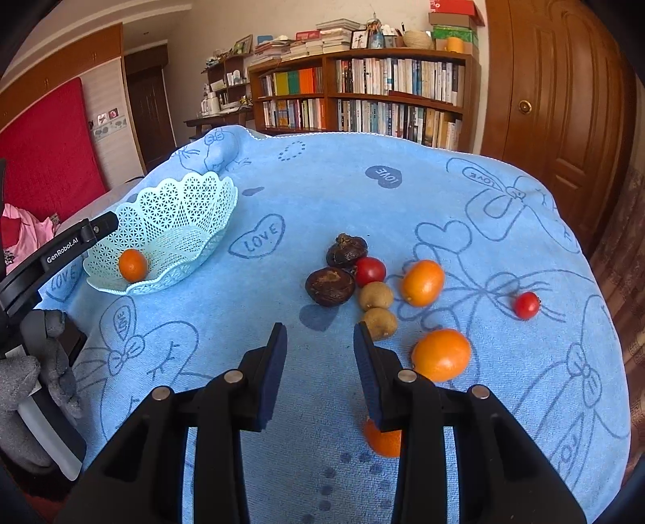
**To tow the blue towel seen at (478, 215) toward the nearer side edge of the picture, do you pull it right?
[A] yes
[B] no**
A

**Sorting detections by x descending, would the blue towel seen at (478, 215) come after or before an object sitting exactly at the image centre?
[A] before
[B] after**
A

